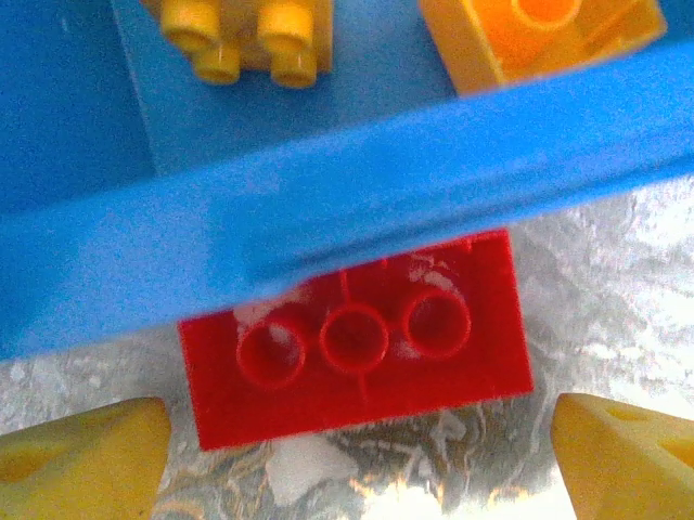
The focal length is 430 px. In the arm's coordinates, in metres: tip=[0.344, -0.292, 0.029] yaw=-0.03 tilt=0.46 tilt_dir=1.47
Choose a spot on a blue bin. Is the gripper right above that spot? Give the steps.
Blue bin: at (165, 197)
Spot straight below the gripper: (358, 420)
Error right in the picture ~ -0.022 m
Error up in the picture ~ 0.040 m
Picture right, in the arm's axes = (cos(yaw), sin(yaw)) = (cos(-0.03), sin(-0.03)) = (1.000, -0.030)
Picture up, in the arm's axes = (-sin(yaw), cos(yaw)) = (0.030, 1.000)
Move = error right * picture right + error up * picture up = -0.022 * (1.000, -0.030) + 0.040 * (0.030, 1.000) = (-0.021, 0.041) m
New position = tip + move = (0.344, -0.292) + (-0.021, 0.041) = (0.323, -0.251) m
Length of the move = sqrt((-0.021)**2 + 0.041**2) = 0.046 m
Lined up (within 0.02 m)? 0.046 >= 0.02, so no
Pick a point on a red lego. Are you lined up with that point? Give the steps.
Red lego: at (415, 333)
Spot straight below the gripper: (358, 420)
Error right in the picture ~ 0.010 m
Error up in the picture ~ 0.020 m
Picture right, in the arm's axes = (cos(yaw), sin(yaw)) = (cos(-0.03), sin(-0.03)) = (1.000, -0.030)
Picture up, in the arm's axes = (-sin(yaw), cos(yaw)) = (0.030, 1.000)
Move = error right * picture right + error up * picture up = 0.010 * (1.000, -0.030) + 0.020 * (0.030, 1.000) = (0.011, 0.020) m
New position = tip + move = (0.344, -0.292) + (0.011, 0.020) = (0.355, -0.272) m
Length of the move = sqrt(0.011**2 + 0.020**2) = 0.023 m
Lined up (within 0.02 m)? 0.023 >= 0.02, so no
